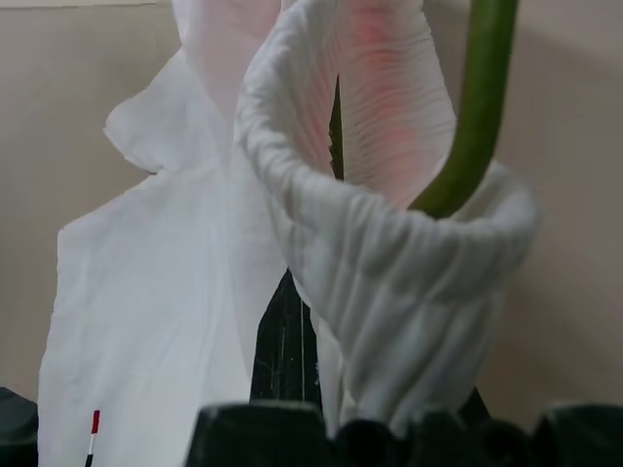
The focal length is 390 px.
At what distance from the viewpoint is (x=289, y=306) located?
0.096m

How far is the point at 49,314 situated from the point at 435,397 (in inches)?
11.42

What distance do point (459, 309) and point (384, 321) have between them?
0.021 metres

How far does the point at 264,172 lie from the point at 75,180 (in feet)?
0.979

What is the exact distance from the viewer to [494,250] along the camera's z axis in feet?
0.327

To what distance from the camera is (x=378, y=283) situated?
0.310ft

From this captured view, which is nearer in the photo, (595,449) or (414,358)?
(595,449)

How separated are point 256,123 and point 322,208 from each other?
4.0 cm

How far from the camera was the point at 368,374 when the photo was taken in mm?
88

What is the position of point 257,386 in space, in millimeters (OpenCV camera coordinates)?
(-10, 30, 74)

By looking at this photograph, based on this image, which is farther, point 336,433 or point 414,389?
point 414,389

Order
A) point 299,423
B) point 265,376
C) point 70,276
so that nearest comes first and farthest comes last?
point 299,423
point 265,376
point 70,276

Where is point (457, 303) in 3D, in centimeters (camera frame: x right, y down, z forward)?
(3.8, 1.8, 9.8)

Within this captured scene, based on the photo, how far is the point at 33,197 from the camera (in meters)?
0.345

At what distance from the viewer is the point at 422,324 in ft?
0.308

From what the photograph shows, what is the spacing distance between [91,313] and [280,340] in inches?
9.50

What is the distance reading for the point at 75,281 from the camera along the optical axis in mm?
281

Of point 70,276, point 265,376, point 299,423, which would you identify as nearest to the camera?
point 299,423

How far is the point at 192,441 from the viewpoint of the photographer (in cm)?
5.4

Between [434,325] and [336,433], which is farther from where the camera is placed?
[434,325]

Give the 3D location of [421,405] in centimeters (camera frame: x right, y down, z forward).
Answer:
(2.5, 3.8, 8.3)

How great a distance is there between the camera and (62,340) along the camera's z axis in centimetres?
26.7
